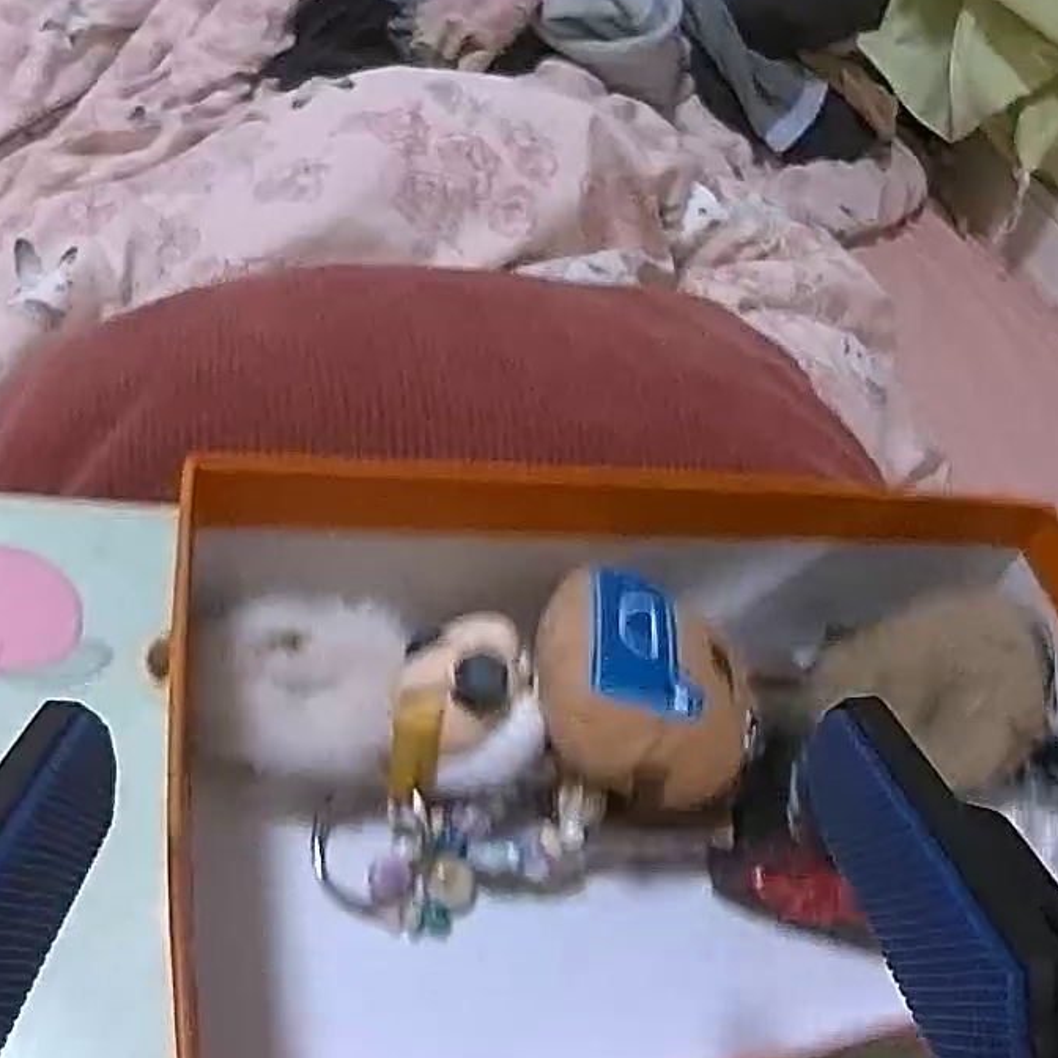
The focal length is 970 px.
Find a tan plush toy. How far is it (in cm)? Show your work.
Location: (641, 685)
Edge pixels: (595, 787), (683, 611)
Apparent size = √((683 - 595)² + (787 - 611)²) = 197 px
Real size ≈ 4.1 cm
Distance from the camera = focal length × real size / apparent size = 970 × 4.1 / 197 = 20.2 cm
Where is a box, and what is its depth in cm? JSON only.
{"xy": [633, 991], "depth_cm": 18.7}
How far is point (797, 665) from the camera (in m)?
0.25
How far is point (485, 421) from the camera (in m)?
0.29
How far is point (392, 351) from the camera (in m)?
0.31
